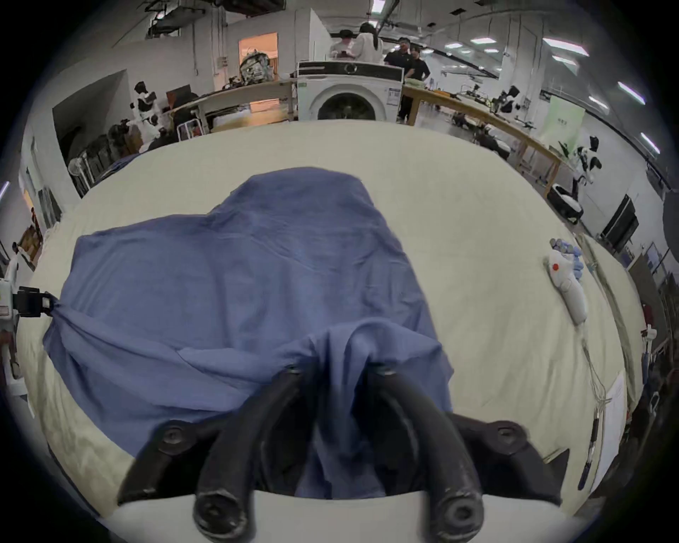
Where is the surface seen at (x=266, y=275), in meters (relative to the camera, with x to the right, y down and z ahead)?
(-0.069, 0.004, 0.183)

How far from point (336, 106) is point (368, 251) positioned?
3.968ft

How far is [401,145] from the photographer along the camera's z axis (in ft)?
1.467

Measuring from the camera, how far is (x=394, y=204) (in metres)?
0.274

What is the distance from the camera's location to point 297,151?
387mm

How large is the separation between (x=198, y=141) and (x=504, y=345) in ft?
3.233

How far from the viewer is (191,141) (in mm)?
560

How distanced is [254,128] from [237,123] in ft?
3.609

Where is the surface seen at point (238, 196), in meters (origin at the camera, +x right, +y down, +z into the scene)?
(-0.121, -0.089, 0.210)

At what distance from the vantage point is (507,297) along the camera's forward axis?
186mm

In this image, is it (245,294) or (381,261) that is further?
(381,261)

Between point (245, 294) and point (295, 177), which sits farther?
point (295, 177)

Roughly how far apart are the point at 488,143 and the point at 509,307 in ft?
13.571

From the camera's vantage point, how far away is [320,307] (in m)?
0.167

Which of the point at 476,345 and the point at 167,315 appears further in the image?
the point at 476,345

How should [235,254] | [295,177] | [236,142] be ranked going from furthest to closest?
[236,142] → [295,177] → [235,254]

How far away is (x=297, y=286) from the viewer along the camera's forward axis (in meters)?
0.176

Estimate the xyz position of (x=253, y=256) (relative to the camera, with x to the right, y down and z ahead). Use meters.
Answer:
(-0.088, -0.015, 0.191)

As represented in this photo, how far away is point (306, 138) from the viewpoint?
1.471ft

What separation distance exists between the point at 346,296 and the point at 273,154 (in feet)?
1.237

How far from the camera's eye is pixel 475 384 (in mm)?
134

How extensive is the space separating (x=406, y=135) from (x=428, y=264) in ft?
1.795

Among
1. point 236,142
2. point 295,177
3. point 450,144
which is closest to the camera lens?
point 295,177
